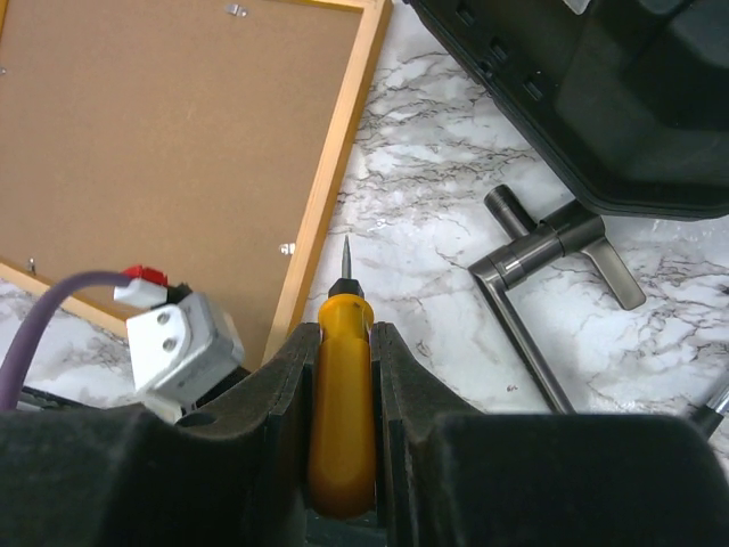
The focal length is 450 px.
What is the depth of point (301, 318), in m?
0.371
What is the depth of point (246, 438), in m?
0.060
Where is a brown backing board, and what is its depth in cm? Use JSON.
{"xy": [175, 139], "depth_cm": 39.8}
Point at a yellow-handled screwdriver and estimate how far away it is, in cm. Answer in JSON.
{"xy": [340, 481], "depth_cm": 8.9}
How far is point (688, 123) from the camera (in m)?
0.128
